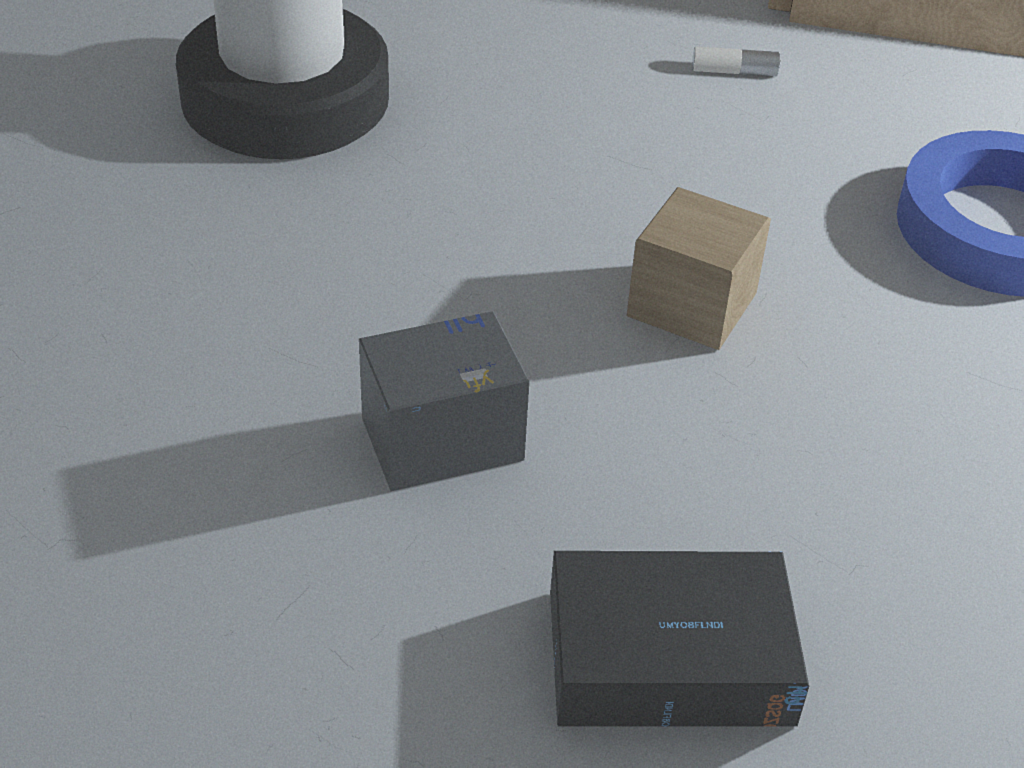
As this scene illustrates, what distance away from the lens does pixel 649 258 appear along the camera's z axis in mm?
715

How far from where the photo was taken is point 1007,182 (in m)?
0.832

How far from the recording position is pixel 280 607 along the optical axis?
0.611m

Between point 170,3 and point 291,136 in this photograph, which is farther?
point 170,3

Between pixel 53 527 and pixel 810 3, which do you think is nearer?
pixel 53 527

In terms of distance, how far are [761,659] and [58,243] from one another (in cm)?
41.6

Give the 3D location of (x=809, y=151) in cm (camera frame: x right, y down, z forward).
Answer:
(16.5, -12.9, 85.2)

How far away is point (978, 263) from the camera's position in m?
0.762

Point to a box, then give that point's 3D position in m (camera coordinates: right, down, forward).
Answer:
(675, 639), at (0.061, 0.096, 0.573)

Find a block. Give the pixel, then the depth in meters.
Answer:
(697, 267), 0.704 meters

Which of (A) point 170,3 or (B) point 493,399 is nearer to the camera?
(B) point 493,399

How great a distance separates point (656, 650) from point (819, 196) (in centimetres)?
34.1

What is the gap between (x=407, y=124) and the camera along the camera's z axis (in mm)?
857

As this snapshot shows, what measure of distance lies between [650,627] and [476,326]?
15.9 cm

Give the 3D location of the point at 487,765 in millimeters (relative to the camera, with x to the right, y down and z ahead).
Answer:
(-9, 140, 563)

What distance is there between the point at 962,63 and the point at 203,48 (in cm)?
44.9

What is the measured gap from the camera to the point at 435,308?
0.745m

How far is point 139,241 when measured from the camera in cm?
77.4

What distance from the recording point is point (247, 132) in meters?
0.814
